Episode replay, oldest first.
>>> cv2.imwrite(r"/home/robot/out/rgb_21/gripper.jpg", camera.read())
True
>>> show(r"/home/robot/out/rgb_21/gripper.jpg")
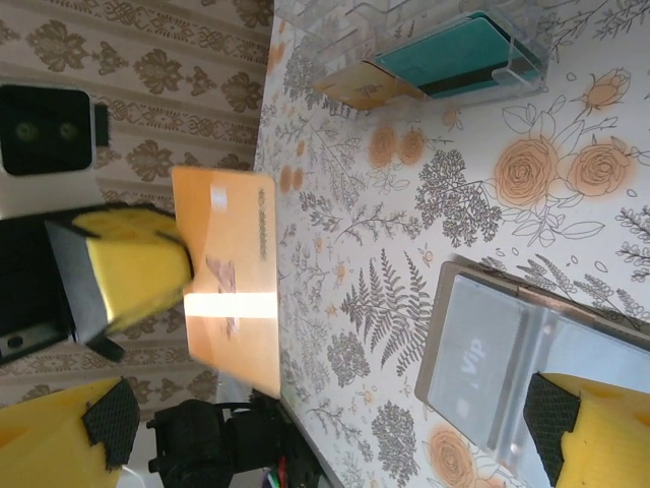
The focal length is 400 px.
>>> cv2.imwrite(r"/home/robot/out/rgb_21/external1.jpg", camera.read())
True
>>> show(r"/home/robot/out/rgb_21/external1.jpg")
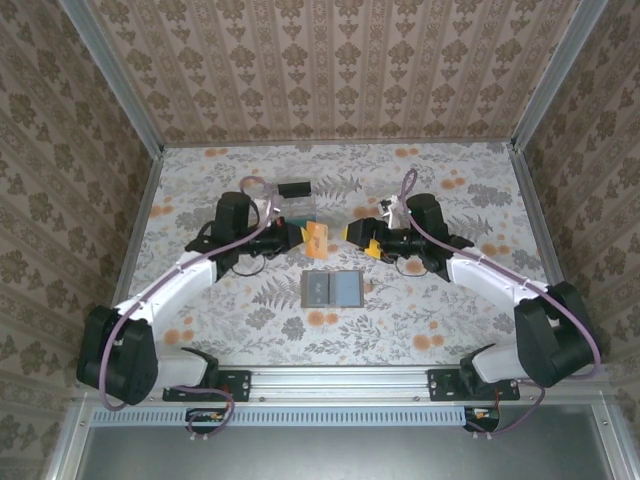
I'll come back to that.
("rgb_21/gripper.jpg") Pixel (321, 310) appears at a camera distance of 0.43m.
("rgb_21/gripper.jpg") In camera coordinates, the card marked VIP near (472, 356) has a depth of 0.25m.
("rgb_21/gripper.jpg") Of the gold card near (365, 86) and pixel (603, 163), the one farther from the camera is the gold card near (365, 86).
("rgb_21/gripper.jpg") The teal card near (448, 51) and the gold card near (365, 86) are 0.10m apart.
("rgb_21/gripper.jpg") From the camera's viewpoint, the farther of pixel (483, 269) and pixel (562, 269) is pixel (483, 269).
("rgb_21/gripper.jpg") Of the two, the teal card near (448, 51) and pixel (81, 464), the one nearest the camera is pixel (81, 464).
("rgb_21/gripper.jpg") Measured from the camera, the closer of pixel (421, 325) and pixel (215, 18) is pixel (421, 325).
